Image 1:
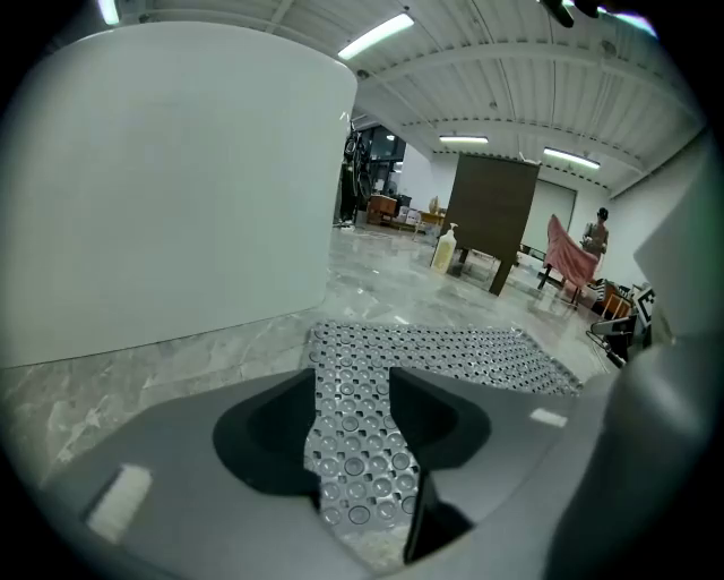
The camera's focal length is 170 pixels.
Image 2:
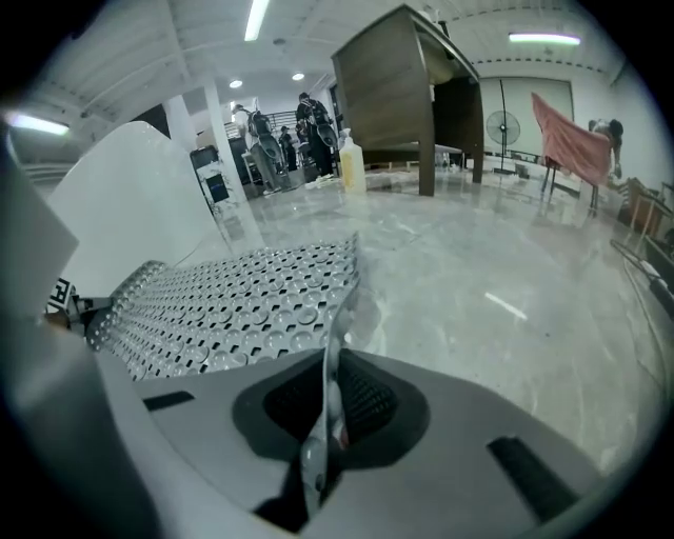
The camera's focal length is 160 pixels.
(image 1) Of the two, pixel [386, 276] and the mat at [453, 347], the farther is pixel [386, 276].
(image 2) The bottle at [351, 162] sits 25.2 inches from the camera.
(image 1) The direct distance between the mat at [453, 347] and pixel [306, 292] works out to 14.7 inches.
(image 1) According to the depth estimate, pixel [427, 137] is 148.0 inches from the camera.
